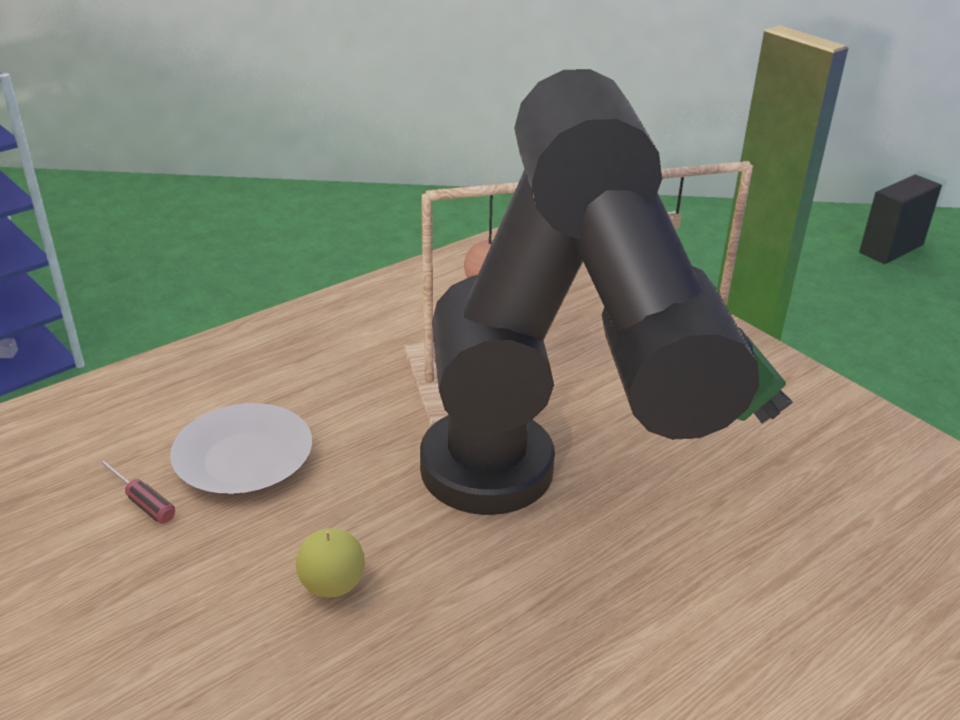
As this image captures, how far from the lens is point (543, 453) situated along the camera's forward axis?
103.7 centimetres

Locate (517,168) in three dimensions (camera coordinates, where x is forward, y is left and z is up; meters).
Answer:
(3.596, -0.136, 0.694)

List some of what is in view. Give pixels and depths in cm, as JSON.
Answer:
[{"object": "screwdriver", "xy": [147, 499], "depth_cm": 99.0}]

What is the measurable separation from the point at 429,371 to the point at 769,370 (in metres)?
0.406

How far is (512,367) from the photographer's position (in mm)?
916

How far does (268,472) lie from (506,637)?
0.325 meters

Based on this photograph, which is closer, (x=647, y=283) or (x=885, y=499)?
(x=647, y=283)

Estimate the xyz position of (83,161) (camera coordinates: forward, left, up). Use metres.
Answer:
(3.681, 1.471, 0.737)

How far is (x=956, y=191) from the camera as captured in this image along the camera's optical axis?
354.9 centimetres

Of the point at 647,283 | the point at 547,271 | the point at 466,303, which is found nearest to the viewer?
the point at 647,283

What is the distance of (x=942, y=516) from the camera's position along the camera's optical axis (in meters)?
1.022

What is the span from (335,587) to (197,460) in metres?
0.260

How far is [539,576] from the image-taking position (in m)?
0.944

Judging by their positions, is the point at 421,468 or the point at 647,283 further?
the point at 421,468

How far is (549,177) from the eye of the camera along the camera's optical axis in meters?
0.809

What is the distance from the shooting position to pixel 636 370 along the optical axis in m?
0.799

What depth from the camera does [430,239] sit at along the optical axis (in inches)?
41.91

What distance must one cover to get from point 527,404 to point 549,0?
102.95 inches
